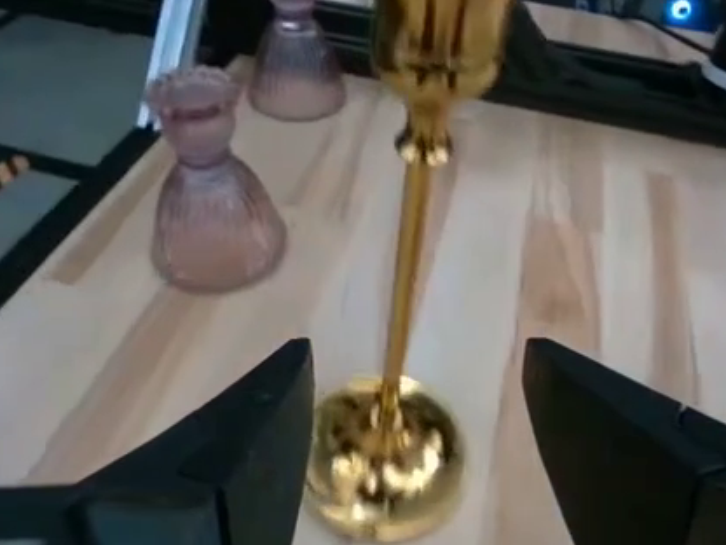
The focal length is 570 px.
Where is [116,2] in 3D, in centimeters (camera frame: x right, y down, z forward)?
(-19.3, -21.1, 44.7)

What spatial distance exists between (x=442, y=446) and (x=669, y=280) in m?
0.159

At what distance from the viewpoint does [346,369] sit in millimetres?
248

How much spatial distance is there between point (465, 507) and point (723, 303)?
0.176 m

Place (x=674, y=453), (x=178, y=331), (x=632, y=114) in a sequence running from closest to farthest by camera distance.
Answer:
1. (x=674, y=453)
2. (x=178, y=331)
3. (x=632, y=114)

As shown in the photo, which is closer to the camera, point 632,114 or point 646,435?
point 646,435

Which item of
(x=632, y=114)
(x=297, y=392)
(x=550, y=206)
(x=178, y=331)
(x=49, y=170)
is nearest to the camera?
(x=297, y=392)

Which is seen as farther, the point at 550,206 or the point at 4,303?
the point at 550,206

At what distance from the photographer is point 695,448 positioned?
65mm

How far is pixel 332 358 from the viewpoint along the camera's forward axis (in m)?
0.251

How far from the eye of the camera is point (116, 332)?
0.840 ft

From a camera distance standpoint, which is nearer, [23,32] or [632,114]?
[632,114]

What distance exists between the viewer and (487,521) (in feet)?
0.678

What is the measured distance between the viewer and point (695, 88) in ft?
1.238

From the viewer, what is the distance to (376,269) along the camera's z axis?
0.941 ft

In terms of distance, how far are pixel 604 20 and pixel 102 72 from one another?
6.119ft

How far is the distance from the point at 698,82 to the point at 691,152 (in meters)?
0.051

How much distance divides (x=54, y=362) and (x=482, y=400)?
183 mm

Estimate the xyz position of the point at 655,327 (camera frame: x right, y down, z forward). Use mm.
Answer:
(141, 27, 269)

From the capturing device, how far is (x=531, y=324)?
0.880ft

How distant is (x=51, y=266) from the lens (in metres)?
0.281

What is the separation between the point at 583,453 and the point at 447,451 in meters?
0.144

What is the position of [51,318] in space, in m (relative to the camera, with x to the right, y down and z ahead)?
(-0.141, 0.021, 0.260)
